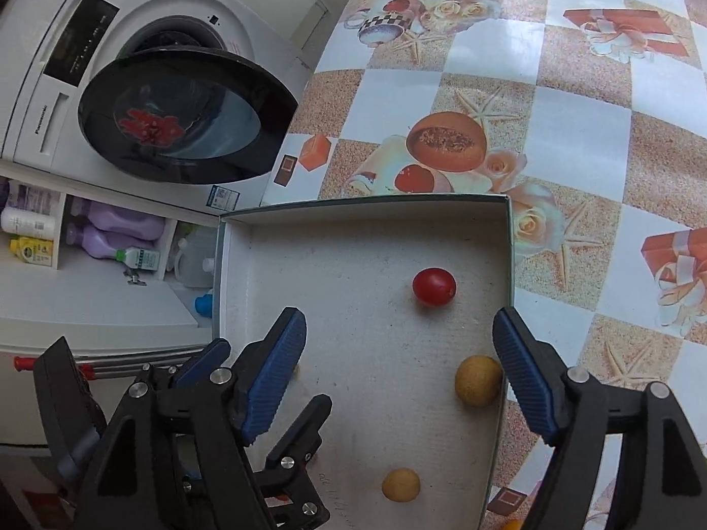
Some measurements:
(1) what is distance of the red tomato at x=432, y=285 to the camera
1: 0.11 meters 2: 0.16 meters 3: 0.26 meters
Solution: 2
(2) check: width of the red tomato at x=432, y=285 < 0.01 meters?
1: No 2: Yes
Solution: 1
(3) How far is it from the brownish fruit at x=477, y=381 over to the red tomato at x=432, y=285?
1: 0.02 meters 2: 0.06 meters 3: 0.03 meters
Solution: 2
